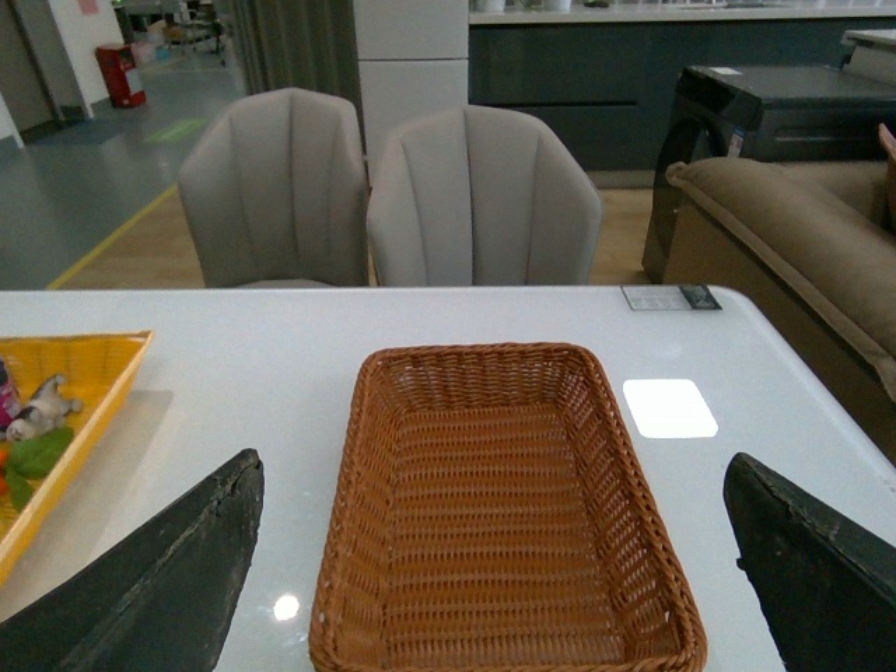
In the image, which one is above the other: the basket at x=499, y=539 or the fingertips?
The fingertips.
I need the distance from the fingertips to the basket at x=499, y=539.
39.4 centimeters.
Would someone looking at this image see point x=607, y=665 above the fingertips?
No.
